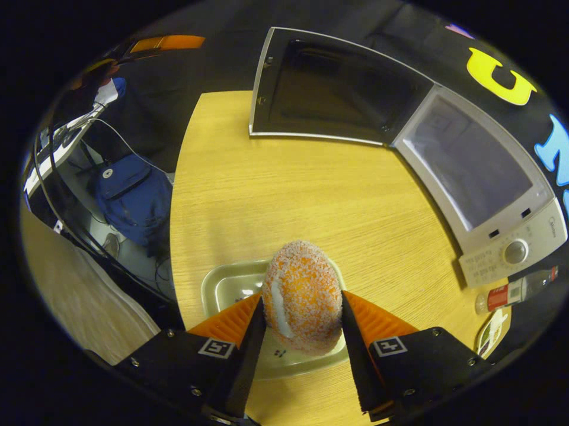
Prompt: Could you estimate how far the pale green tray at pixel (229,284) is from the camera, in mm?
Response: 206 mm

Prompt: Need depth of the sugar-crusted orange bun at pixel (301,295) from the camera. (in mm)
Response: 109 mm

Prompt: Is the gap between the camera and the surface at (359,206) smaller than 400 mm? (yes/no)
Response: yes

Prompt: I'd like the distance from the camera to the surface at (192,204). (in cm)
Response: 25.2 cm

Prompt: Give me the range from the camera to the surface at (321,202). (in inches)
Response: 11.3 in

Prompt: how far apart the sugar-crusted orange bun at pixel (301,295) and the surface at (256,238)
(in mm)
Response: 142 mm

